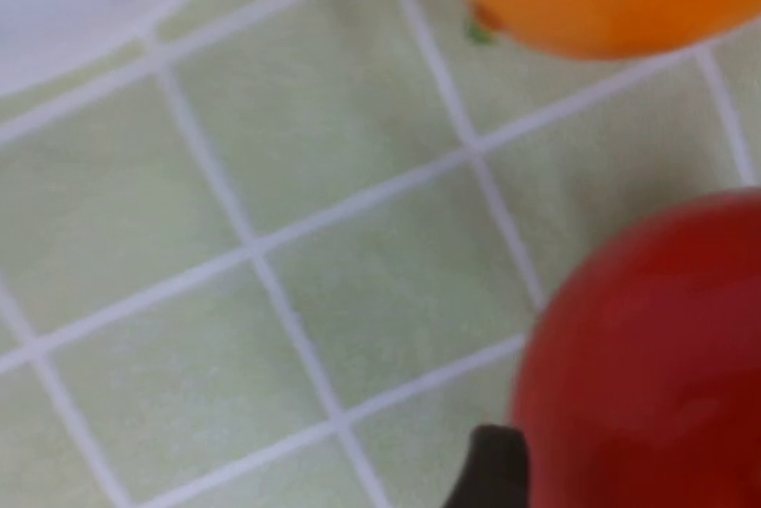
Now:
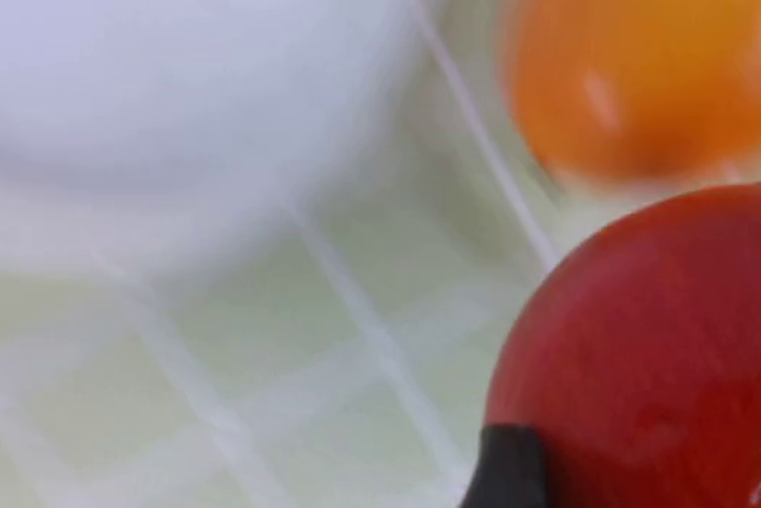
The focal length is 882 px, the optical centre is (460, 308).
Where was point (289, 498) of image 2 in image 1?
[97, 441]
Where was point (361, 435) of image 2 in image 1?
[192, 361]
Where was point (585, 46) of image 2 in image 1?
out of view
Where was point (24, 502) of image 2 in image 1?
out of view
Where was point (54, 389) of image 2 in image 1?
out of view
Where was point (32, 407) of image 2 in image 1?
out of view
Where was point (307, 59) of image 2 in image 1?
out of view
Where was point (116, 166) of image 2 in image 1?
out of view
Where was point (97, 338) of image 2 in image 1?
out of view
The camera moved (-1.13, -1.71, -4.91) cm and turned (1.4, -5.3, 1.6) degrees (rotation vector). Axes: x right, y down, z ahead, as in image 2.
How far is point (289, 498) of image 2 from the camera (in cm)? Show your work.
In image 1: (97, 441)
Lens distortion: small
Corrected for the turn = (97, 441) rotated by (-1.4, 5.3, -1.6) degrees = (192, 467)
Parallax in x = 192 - 289 = -97 px
Pixels from centre = 192 - 460 = -268 px
Depth = (focal length * move right - pixels from centre * move ahead) / parallax = (882 * (-1.13) - (-268) * (-4.91)) / (-97) = (-996.66 - 1315.88) / (-97) = -2312.54 / (-97) = 23.8 cm
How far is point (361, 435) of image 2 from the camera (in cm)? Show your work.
In image 1: (192, 361)
Lens distortion: small
Corrected for the turn = (192, 361) rotated by (-1.4, 5.3, -1.6) degrees = (280, 387)
Parallax in x = 280 - 361 = -81 px
Pixels from centre = 280 - 460 = -180 px
Depth = (focal length * move right - pixels from centre * move ahead) / parallax = (882 * (-1.13) - (-180) * (-4.91)) / (-81) = (-996.66 - 883.8) / (-81) = -1880.46 / (-81) = 23.2 cm
